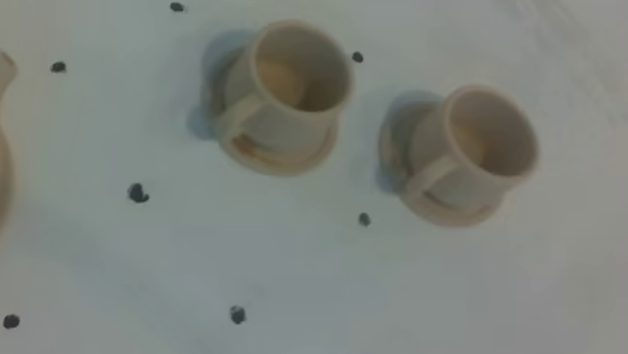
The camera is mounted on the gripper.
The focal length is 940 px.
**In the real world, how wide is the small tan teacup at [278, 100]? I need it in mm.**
76 millimetres

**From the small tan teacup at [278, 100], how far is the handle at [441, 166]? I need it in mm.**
95 millimetres

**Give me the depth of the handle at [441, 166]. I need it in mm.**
473 millimetres

